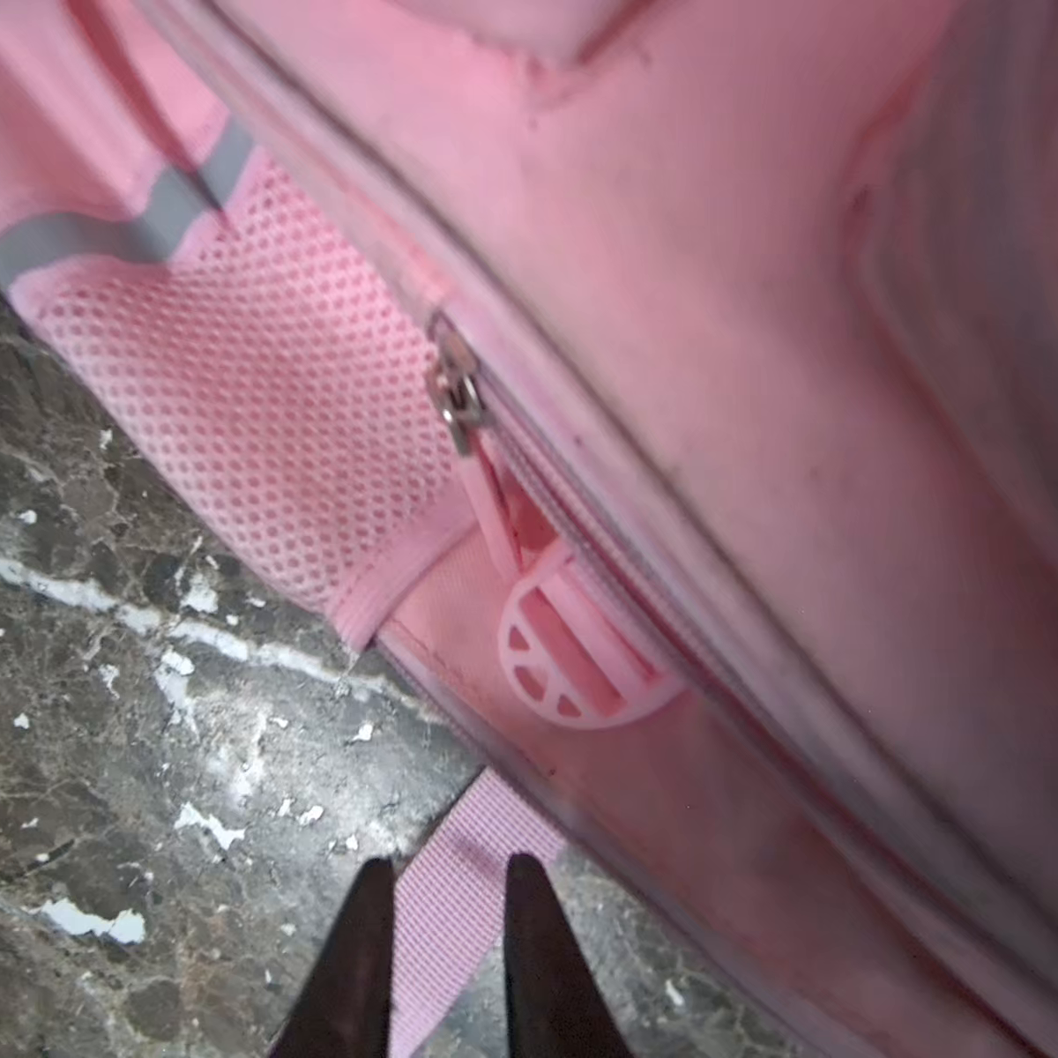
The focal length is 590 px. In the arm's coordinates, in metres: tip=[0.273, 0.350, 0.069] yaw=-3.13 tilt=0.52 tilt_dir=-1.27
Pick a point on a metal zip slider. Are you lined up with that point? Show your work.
Metal zip slider: at (457, 394)
Where the gripper would land: (472, 771)
Error right in the picture ≈ 0.005 m (as if seen from straight overhead; perspective puts the point's pixel left of the landing spot)
Error up in the picture ≈ 0.072 m
Picture right, in the arm's axes = (cos(yaw), sin(yaw)) = (cos(-3.13), sin(-3.13)) = (-1.000, -0.012)
Picture up, in the arm's axes = (-sin(yaw), cos(yaw)) = (0.012, -1.000)
Move = error right × picture right + error up × picture up = 0.005 × (-1.000, -0.012) + 0.072 × (0.012, -1.000) = (-0.004, -0.072) m
New position = tip + move = (0.273, 0.350) + (-0.004, -0.072) = (0.269, 0.278) m
Distance to move = √((-0.004)² + (-0.072)²) = 0.072 m
Lined up (within 0.02 m)? 0.072 ≥ 0.02, so no
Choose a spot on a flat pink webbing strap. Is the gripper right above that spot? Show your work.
Flat pink webbing strap: at (483, 853)
Where the gripper would land: (472, 771)
Error right in the picture ≈ 0.003 m
Error up in the picture ≈ -0.018 m
Picture right, in the arm's axes = (cos(yaw), sin(yaw)) = (cos(-3.13), sin(-3.13)) = (-1.000, -0.012)
Picture up, in the arm's axes = (-sin(yaw), cos(yaw)) = (0.012, -1.000)
Move = error right × picture right + error up × picture up = 0.003 × (-1.000, -0.012) + (-0.018) × (0.012, -1.000) = (-0.003, 0.018) m
New position = tip + move = (0.273, 0.350) + (-0.003, 0.018) = (0.270, 0.368) m
Distance to move = √((-0.003)² + 0.018²) = 0.018 m
Lined up (within 0.02 m)? 0.018 < 0.02, so yes
